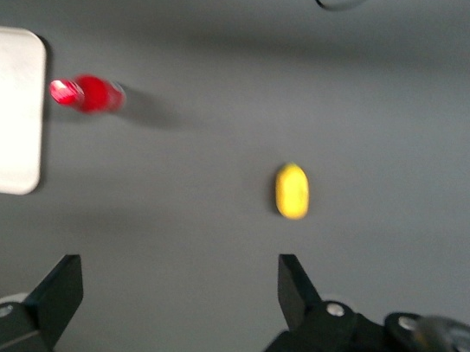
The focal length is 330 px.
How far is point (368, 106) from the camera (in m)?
0.556
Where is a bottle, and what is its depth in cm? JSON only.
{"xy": [87, 93], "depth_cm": 40.4}
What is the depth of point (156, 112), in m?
0.552
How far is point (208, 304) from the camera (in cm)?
59.4
